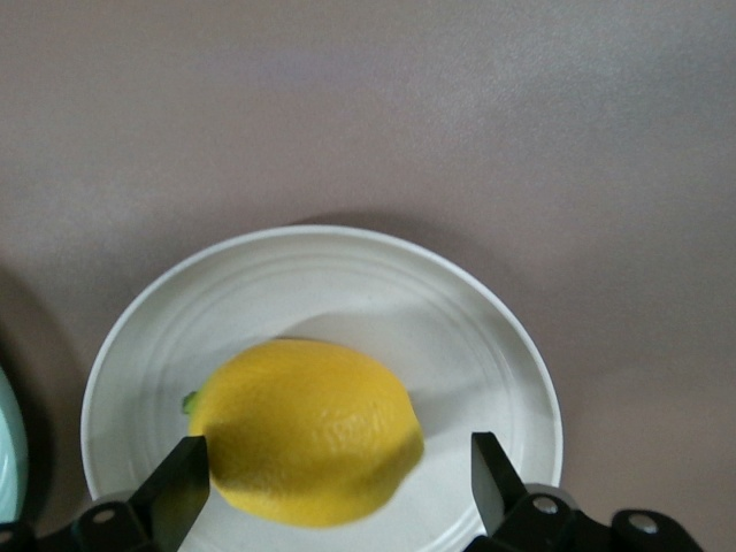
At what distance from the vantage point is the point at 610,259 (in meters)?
0.187

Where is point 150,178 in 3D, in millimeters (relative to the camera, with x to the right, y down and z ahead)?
(-91, -41, 183)

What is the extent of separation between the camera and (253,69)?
17.4cm

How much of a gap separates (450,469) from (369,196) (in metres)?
0.125

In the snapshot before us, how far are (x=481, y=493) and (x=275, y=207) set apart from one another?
0.130 m

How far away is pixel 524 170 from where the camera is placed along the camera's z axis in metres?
0.180

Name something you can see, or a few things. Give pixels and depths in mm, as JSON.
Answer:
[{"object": "lemon", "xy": [305, 432], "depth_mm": 135}, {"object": "plate", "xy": [345, 259], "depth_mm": 176}]

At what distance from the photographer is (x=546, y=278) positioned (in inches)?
7.46

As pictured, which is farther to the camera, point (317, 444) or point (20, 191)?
point (20, 191)

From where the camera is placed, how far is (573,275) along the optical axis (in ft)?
0.621

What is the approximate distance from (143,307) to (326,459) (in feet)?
0.310

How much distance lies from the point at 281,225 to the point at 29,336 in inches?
4.98

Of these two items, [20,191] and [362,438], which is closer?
[362,438]

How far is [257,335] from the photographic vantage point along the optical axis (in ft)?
0.609

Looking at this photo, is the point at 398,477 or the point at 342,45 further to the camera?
the point at 342,45

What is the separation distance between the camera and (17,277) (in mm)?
193

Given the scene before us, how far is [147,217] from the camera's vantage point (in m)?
0.186

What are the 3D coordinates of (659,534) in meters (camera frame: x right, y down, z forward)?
(0.060, 0.053, 0.092)
